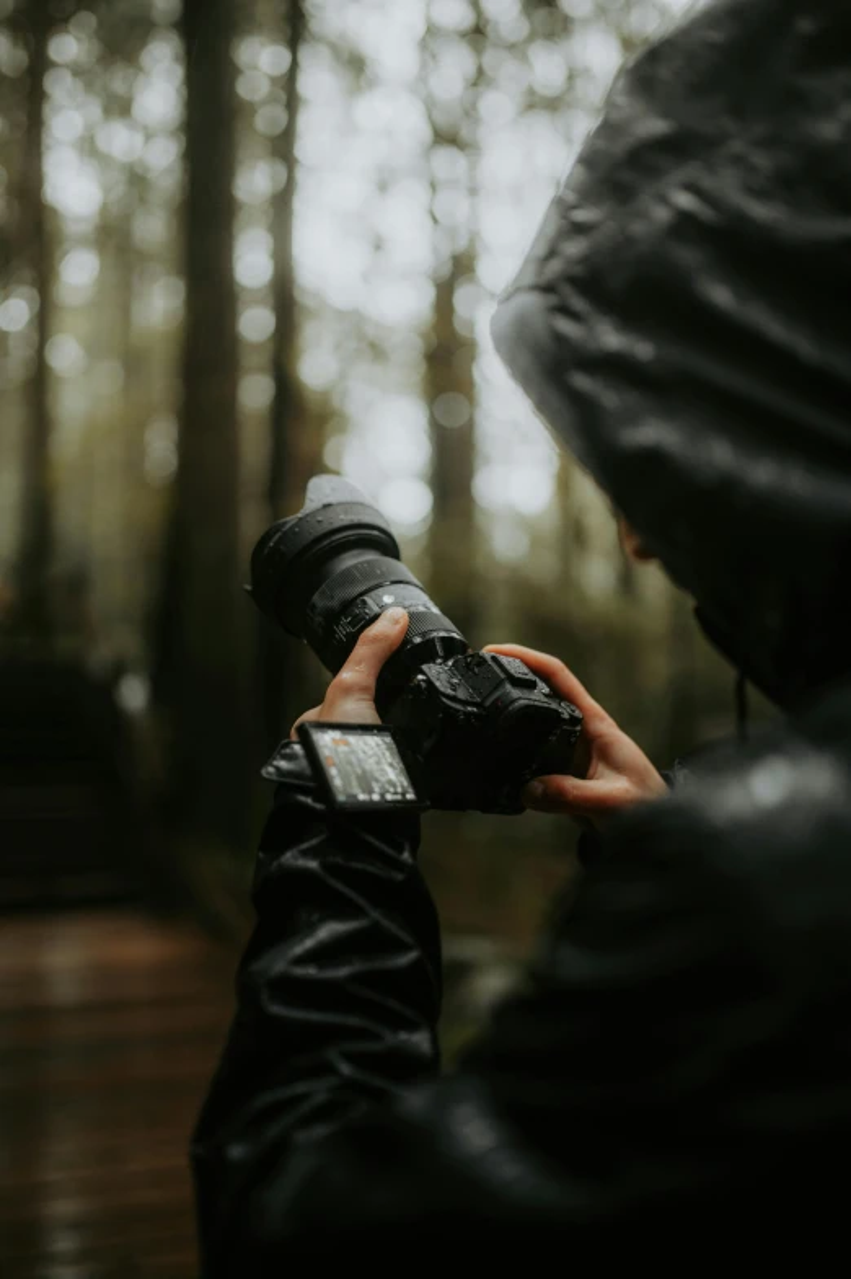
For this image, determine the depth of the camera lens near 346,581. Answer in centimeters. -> 99.9
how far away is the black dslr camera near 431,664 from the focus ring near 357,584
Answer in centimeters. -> 8.2
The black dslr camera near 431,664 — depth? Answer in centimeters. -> 94.0
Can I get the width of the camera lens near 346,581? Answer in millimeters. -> 83
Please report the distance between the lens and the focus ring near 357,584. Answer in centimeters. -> 99.5
